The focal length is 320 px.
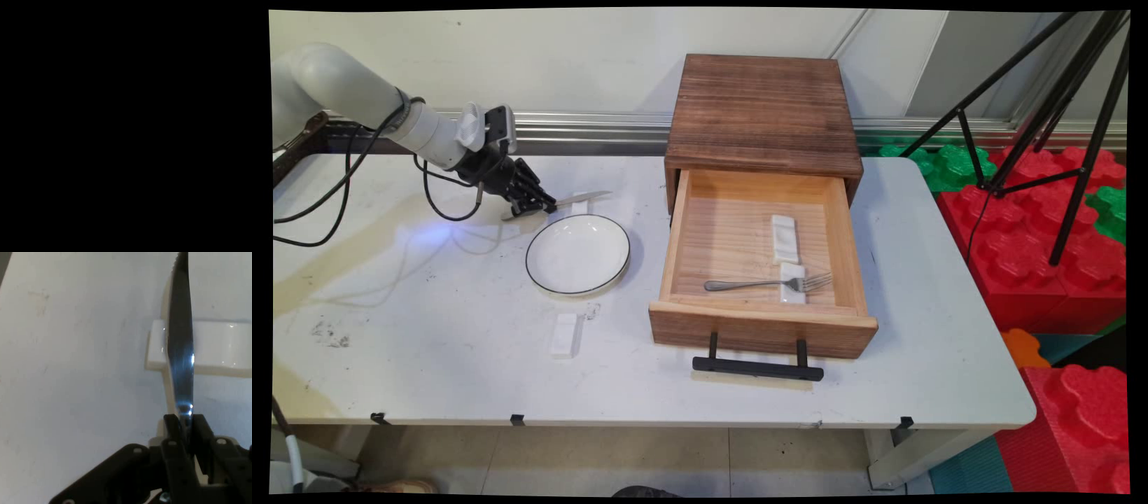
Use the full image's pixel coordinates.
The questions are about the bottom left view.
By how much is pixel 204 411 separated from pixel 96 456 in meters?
0.080

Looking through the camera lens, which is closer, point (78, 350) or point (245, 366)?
point (245, 366)

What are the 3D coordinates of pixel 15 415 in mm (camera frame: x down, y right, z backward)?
(28, -83, -241)

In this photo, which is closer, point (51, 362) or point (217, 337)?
point (217, 337)

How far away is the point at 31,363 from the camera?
25.0cm

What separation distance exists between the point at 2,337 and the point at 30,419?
7.3cm

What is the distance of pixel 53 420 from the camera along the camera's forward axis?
0.234m

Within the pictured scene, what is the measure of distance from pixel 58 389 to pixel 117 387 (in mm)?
45

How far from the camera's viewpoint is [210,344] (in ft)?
0.711

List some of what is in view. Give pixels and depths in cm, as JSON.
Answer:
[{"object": "knife", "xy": [180, 342], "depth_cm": 17.6}]

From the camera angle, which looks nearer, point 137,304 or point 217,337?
point 217,337

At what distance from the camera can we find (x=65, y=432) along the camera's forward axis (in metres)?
0.230

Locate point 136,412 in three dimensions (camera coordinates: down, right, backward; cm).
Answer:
(2.5, 0.7, -22.5)

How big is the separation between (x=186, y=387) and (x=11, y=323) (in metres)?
0.162

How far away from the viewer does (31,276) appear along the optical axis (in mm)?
271

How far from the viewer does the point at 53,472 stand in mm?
224

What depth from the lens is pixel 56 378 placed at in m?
0.243

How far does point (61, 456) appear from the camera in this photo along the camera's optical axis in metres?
0.226
